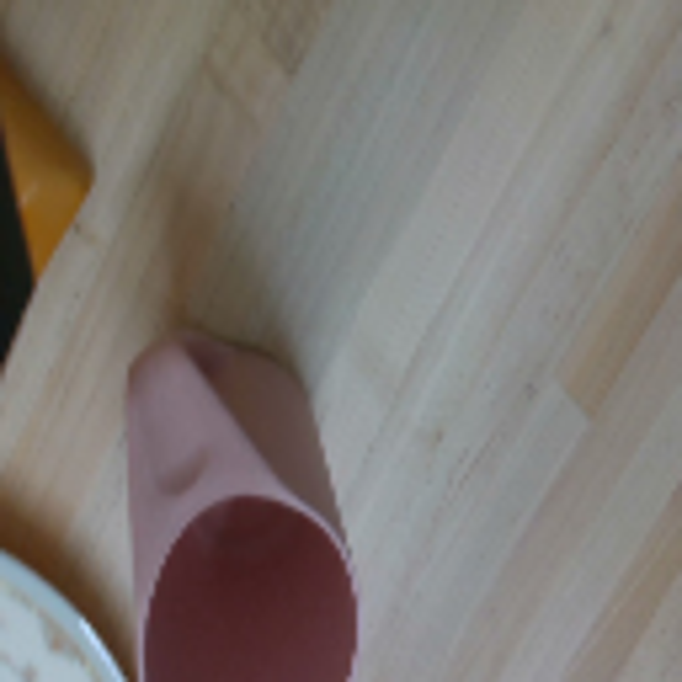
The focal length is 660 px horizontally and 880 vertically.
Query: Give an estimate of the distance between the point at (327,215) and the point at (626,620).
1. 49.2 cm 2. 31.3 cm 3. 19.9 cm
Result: 3. 19.9 cm
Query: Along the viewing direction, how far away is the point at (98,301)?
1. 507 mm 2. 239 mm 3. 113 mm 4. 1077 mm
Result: 2. 239 mm
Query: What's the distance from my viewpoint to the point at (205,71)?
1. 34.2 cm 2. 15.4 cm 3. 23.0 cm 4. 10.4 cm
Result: 3. 23.0 cm
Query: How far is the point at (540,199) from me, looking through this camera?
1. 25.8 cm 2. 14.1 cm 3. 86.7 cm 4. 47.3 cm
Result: 1. 25.8 cm
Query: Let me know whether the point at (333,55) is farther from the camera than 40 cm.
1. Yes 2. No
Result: 2. No
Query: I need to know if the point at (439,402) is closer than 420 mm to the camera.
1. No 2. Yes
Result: 2. Yes
